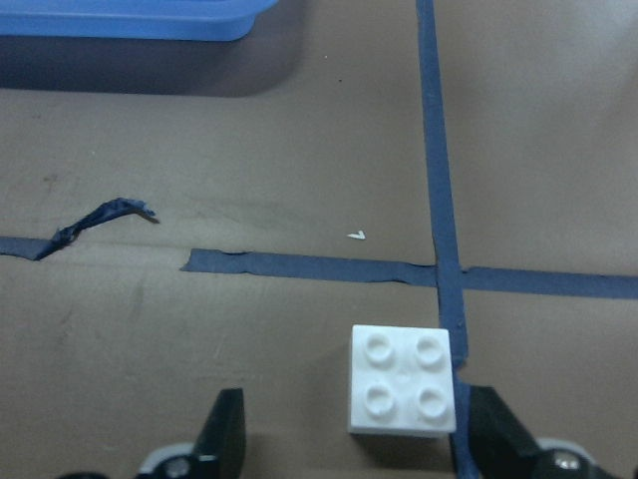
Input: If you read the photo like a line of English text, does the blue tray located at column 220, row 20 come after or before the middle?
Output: Before.
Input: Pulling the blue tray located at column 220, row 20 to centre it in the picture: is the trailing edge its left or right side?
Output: Left.
